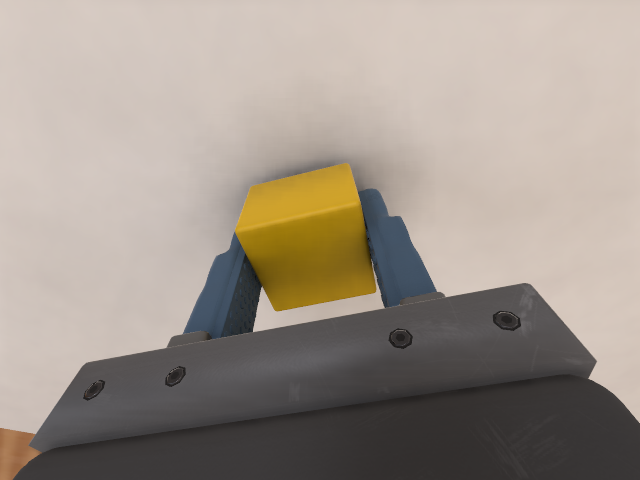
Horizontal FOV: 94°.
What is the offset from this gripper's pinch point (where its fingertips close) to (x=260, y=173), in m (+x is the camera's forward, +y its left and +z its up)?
(0.001, 0.026, 0.024)

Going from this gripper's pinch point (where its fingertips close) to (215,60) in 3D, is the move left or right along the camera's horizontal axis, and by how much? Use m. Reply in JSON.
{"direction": "left", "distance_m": 0.040}

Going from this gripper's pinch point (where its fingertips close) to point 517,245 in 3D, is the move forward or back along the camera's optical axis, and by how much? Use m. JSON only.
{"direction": "forward", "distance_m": 0.034}

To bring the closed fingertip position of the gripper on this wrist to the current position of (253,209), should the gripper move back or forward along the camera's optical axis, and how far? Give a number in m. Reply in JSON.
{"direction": "back", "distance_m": 0.030}

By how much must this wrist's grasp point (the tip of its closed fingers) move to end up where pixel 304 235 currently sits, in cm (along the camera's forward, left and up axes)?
(-3.8, 0.1, -0.9)

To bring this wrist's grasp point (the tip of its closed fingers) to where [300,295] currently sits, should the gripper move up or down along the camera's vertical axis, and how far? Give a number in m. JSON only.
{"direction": "down", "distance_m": 0.036}

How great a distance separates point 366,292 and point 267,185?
0.223 ft

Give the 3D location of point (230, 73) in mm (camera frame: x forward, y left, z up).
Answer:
(129, 39, 72)

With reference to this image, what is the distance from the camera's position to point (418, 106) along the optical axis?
139mm

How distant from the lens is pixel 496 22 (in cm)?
12.1

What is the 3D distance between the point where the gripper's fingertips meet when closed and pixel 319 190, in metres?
0.033

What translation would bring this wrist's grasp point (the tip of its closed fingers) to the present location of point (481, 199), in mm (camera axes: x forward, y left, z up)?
(14, -96, 12)

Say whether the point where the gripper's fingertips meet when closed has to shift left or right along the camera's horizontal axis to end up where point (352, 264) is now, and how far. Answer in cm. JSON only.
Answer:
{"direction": "right", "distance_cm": 1.8}

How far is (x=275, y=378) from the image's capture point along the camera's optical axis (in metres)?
0.060

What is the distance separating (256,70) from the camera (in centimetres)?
12.8

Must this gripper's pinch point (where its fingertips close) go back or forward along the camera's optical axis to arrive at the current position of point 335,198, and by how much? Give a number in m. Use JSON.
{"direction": "back", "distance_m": 0.040}

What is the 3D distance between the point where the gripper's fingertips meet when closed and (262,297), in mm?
82

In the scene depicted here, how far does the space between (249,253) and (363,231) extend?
47 mm

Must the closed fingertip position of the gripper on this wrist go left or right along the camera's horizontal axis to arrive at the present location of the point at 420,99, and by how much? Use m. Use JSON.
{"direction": "right", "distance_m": 0.051}

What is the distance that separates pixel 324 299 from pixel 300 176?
0.059 meters
